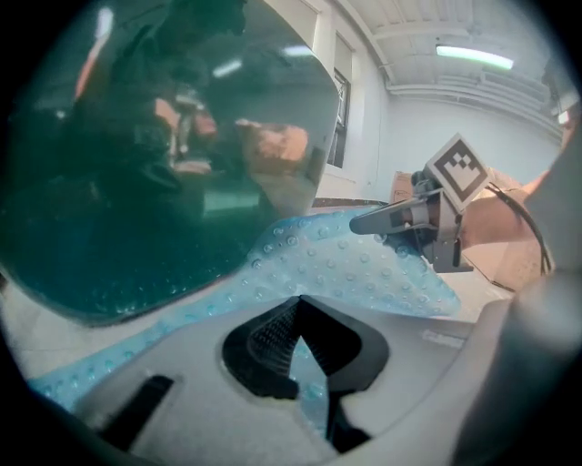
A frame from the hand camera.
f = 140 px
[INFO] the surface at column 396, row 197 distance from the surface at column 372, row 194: 1.01 meters
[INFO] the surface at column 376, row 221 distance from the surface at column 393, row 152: 2.96 meters
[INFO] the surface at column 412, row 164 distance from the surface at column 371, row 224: 2.95 meters
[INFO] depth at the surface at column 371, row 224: 0.18 meters
